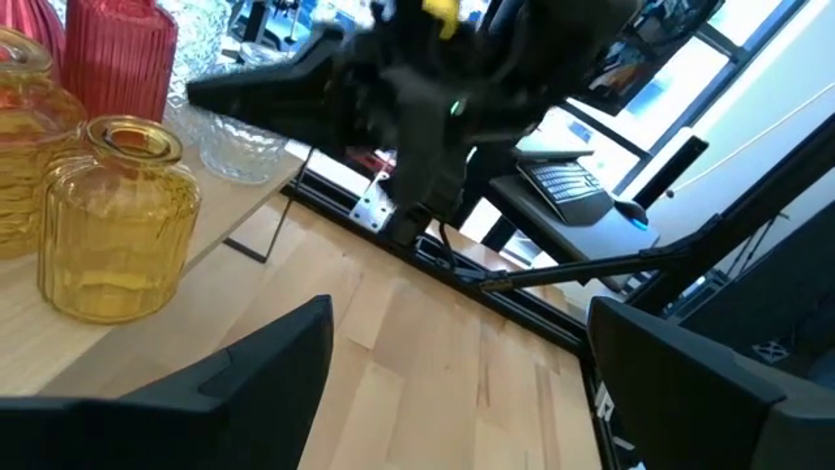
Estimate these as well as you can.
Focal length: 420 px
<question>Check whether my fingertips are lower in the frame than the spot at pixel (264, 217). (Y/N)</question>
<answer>Y</answer>
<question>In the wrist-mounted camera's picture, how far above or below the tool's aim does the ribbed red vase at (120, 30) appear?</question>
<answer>3.3 inches up</answer>
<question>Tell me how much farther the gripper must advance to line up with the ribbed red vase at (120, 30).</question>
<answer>6.0 inches</answer>
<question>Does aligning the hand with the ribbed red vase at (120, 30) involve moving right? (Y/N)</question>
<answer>N</answer>
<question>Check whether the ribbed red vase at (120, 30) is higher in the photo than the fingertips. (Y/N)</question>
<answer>Y</answer>
